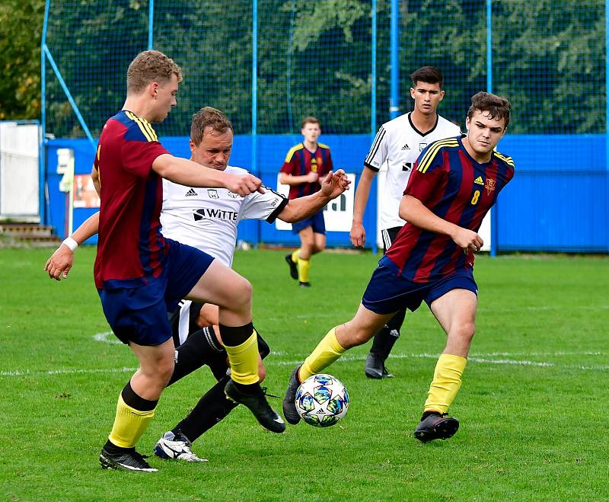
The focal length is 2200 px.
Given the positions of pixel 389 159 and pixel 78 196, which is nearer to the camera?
pixel 389 159

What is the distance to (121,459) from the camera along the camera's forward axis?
9.93 meters

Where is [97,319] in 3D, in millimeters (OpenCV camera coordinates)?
(-2065, 685, 22031)

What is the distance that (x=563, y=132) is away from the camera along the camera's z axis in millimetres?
44719

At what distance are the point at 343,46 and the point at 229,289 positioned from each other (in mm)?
40440

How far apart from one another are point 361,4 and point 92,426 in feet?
123

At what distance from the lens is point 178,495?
361 inches

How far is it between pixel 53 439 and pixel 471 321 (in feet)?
7.38

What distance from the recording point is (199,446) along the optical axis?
11.2 m

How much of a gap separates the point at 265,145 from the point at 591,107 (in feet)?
23.1

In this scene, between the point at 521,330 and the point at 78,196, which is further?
the point at 78,196

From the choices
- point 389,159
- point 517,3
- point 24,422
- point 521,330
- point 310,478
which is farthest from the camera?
point 517,3

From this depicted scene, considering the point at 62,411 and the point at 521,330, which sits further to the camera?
the point at 521,330

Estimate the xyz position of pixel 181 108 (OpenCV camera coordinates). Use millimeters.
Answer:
(-2874, -3327, 51531)

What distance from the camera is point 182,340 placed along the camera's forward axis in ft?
39.4

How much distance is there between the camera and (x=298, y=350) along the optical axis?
17.9m

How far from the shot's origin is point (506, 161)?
1223 centimetres

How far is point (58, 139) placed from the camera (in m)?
51.2

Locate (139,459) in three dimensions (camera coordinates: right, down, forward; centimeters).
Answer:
(-75, 95, 999)

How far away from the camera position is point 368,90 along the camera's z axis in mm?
49906

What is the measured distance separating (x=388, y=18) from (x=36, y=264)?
43.6ft

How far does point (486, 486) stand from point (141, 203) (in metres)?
1.93

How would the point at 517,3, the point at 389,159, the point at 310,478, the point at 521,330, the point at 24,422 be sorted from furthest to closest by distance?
the point at 517,3, the point at 521,330, the point at 389,159, the point at 24,422, the point at 310,478
